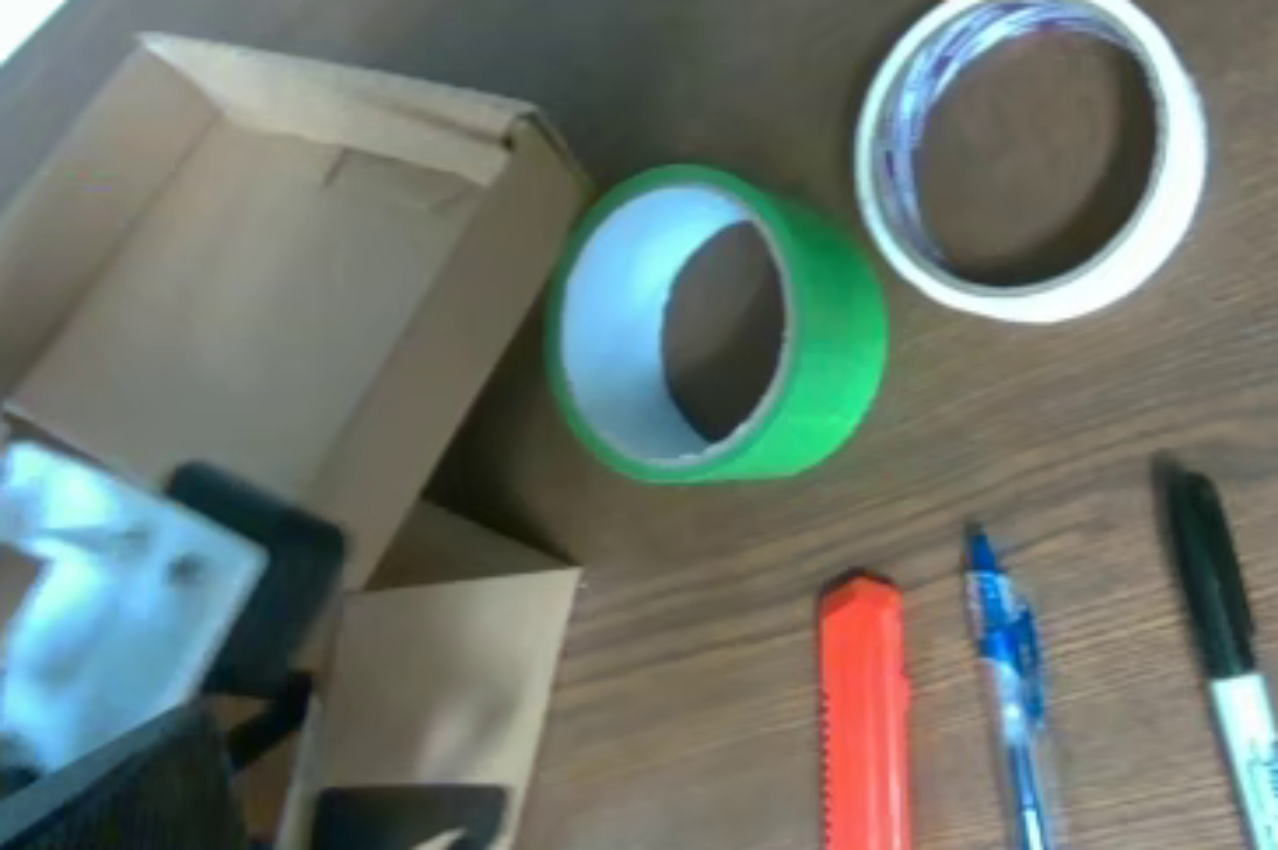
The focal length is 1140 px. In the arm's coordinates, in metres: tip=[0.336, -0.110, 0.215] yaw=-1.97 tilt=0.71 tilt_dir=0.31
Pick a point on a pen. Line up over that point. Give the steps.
Pen: pixel (1006, 634)
Going straight down, the gripper lands at: (1207, 561)
Error right in the picture ≈ -0.053 m
Error up in the picture ≈ -0.023 m
Picture right, in the arm's axes = (cos(yaw), sin(yaw)) = (cos(-1.97), sin(-1.97)) = (-0.389, -0.921)
Picture up, in the arm's axes = (-sin(yaw), cos(yaw)) = (0.921, -0.389)
Move = error right · picture right + error up · picture up = -0.053 · (-0.389, -0.921) + (-0.023) · (0.921, -0.389) = (-0.001, 0.058) m
New position = tip + move = (0.336, -0.110) + (-0.001, 0.058) = (0.335, -0.052) m
Distance to move = √((-0.001)² + 0.058²) = 0.058 m
Lined up already (within 0.02 m)? 0.058 ≥ 0.02, so no
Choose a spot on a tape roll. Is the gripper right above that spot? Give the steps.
Tape roll: pixel (1020, 5)
Going straight down, the gripper lands at: (1207, 561)
Error right in the picture ≈ -0.045 m
Error up in the picture ≈ 0.149 m
Picture right, in the arm's axes = (cos(yaw), sin(yaw)) = (cos(-1.97), sin(-1.97)) = (-0.389, -0.921)
Picture up, in the arm's axes = (-sin(yaw), cos(yaw)) = (0.921, -0.389)
Move = error right · picture right + error up · picture up = -0.045 · (-0.389, -0.921) + 0.149 · (0.921, -0.389) = (0.155, -0.017) m
New position = tip + move = (0.336, -0.110) + (0.155, -0.017) = (0.491, -0.127) m
Distance to move = √(0.155² + (-0.017)²) = 0.156 m
Lined up (within 0.02 m)? 0.156 ≥ 0.02, so no
